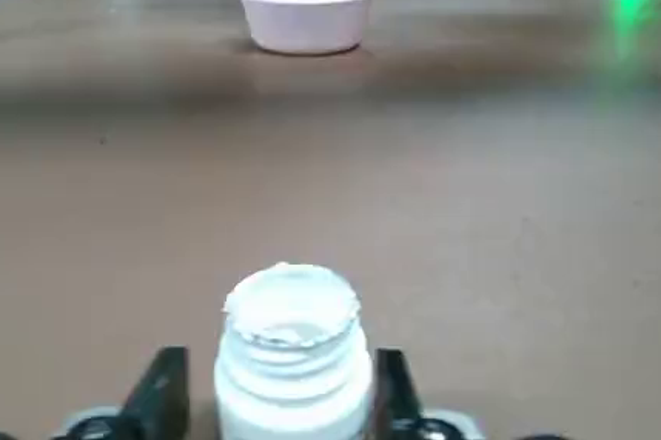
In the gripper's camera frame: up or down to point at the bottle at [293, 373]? up
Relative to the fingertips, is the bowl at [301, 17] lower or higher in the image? higher
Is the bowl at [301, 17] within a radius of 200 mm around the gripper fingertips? no
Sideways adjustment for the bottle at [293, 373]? right: 5 mm
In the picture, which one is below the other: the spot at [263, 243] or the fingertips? the fingertips
